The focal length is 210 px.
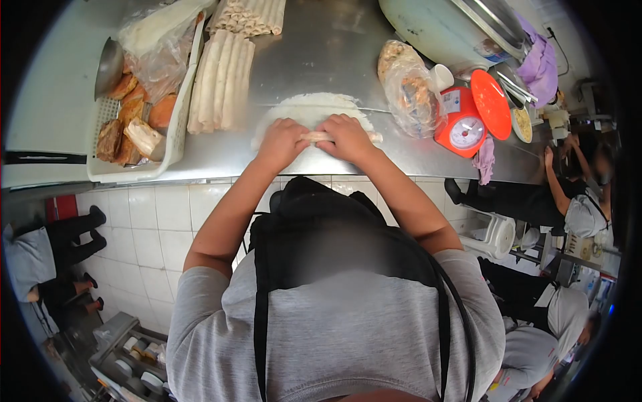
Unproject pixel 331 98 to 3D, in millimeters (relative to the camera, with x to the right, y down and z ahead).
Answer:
(38, -212, 398)

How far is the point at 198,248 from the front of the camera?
10.49 inches

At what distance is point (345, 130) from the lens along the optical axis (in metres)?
0.35

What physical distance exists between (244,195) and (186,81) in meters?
0.23

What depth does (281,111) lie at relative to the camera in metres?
0.39

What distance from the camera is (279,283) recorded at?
0.559 feet

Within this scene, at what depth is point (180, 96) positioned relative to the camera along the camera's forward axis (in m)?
0.26

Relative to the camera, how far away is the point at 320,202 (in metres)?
0.36

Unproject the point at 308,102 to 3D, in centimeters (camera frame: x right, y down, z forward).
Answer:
(-1.2, -19.9, 39.0)

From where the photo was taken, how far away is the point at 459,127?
15.92 inches

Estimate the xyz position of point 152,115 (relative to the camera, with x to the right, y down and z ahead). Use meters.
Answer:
(-0.331, -0.172, 0.298)

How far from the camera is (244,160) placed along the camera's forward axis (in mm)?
401

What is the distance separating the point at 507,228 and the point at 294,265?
139.1 cm

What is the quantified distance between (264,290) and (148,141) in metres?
0.36

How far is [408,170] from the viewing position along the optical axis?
17.35 inches

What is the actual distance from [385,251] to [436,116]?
16.64 inches

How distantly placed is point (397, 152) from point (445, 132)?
14.2cm

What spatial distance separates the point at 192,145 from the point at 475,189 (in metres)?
1.68
